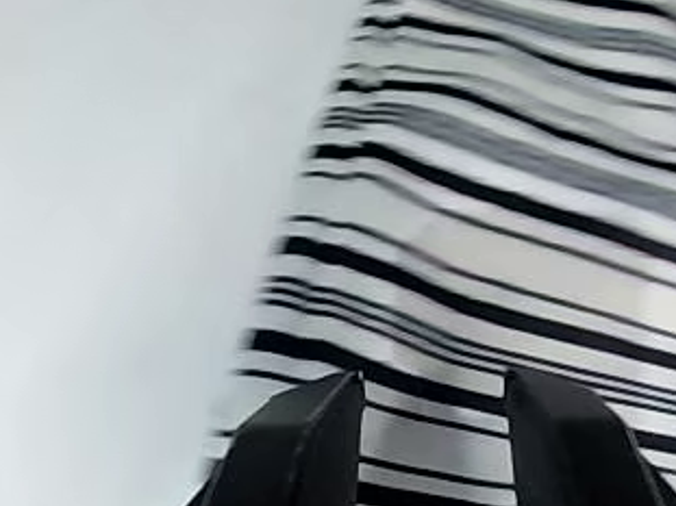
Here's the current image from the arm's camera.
By my estimate, point <418, 498> is 0.113 metres from the camera.
The estimated depth of point <420, 114> from the camera is 0.153 metres.
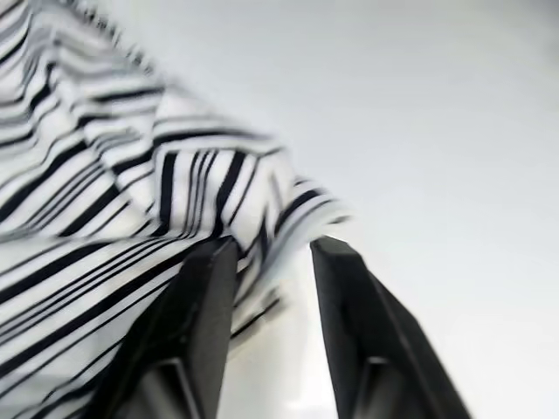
By my estimate, point <74, 177> is 0.120 metres from the camera.
The estimated depth of point <119, 276> from the camera is 0.099 metres.
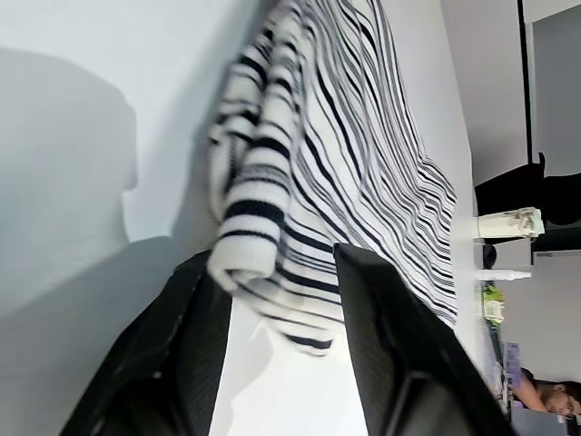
By my estimate, point <41, 242> is 0.064 metres from the camera.
The estimated depth of point <391, 121> from the camera is 0.256 metres.
